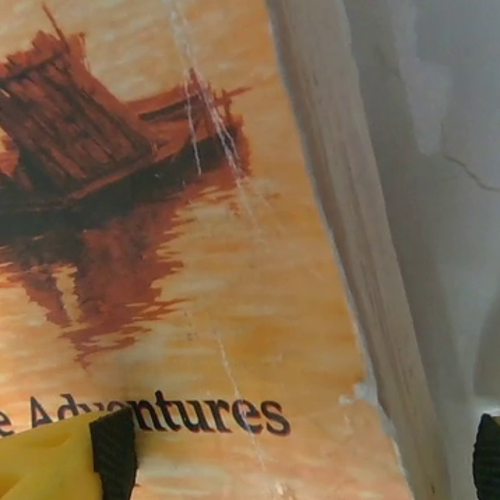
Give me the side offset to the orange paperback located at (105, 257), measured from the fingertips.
Left 0.031 m
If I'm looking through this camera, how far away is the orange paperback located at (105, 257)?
About 0.084 m
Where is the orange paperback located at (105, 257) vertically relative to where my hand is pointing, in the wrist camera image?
Up 0.033 m
